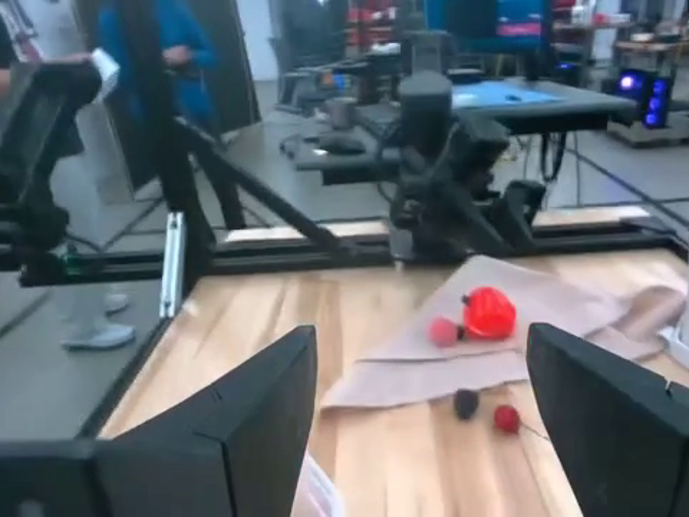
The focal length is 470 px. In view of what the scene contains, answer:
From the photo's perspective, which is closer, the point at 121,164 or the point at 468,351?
the point at 468,351

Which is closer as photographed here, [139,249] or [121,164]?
[139,249]

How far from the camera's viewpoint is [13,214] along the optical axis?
703 millimetres

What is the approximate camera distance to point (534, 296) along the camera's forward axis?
1.934 feet

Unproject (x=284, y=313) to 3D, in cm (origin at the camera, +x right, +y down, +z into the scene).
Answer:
(-7.8, 7.4, 62.8)

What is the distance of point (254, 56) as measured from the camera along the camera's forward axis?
4.722 meters

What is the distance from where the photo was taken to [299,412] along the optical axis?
8.8 centimetres

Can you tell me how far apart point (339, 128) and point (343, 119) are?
6.1 cm

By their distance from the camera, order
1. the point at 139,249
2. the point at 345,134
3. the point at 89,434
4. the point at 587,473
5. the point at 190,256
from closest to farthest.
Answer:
the point at 587,473 < the point at 89,434 < the point at 190,256 < the point at 139,249 < the point at 345,134

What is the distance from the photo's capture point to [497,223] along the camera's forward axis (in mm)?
496

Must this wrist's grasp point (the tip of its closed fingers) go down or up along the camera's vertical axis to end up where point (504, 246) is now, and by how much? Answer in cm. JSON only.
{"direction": "up", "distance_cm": 3.1}

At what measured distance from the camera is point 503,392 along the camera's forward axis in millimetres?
456

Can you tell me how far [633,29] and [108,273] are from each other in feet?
19.124

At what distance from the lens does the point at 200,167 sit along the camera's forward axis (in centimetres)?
68.0

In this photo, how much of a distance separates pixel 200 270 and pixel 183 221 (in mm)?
83

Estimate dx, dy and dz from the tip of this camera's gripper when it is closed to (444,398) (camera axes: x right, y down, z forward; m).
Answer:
(0.081, 0.121, 0.349)

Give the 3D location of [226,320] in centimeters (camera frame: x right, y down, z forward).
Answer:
(-15.5, 8.3, 62.8)

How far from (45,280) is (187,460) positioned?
0.850m

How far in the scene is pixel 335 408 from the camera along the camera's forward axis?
0.462 meters

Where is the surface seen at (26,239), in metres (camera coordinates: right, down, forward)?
(-0.483, -0.029, 0.740)

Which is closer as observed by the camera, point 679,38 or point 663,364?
point 663,364

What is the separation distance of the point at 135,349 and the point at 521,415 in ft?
1.537

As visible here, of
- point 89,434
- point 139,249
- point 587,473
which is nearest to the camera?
point 587,473

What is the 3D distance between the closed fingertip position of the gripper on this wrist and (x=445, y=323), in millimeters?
430

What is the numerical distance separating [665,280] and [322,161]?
28.53 inches

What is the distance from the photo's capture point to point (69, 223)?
0.779 metres

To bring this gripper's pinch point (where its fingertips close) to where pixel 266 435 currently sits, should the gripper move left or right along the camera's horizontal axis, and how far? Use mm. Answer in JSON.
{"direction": "left", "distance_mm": 30}
